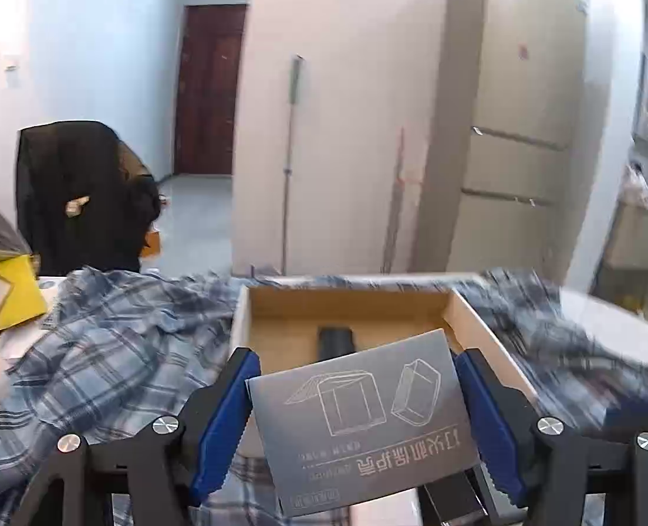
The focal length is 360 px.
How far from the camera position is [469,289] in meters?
0.469

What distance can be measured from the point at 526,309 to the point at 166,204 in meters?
3.222

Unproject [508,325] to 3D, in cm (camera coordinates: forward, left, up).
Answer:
(37.9, -21.4, -7.5)

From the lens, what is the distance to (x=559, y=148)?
4.005ft

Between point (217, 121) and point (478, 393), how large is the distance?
4.413 metres

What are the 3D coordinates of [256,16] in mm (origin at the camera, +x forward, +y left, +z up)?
(1373, 340, 1136)

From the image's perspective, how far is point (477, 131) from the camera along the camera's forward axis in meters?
1.196

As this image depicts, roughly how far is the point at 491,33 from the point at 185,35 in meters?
3.832

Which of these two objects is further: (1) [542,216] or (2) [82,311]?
(1) [542,216]

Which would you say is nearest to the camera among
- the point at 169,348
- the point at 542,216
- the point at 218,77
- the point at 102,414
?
the point at 102,414

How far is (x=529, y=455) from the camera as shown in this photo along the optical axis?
65mm

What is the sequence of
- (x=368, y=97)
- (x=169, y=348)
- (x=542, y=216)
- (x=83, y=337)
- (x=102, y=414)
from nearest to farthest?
1. (x=102, y=414)
2. (x=83, y=337)
3. (x=169, y=348)
4. (x=542, y=216)
5. (x=368, y=97)

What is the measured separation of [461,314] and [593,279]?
2438mm

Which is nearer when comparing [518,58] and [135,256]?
[518,58]

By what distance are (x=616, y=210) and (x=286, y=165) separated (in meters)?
1.789

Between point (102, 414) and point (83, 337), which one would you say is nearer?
point (102, 414)

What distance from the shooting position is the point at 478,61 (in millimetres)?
1101

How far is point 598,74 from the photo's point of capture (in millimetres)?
1219

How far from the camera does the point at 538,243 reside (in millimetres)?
1410

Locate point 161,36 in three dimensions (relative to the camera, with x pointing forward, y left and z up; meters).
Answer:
(2.962, 1.772, 2.344)

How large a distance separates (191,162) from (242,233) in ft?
9.312

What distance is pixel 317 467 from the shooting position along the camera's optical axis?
0.097 m

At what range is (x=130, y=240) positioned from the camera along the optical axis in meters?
1.326
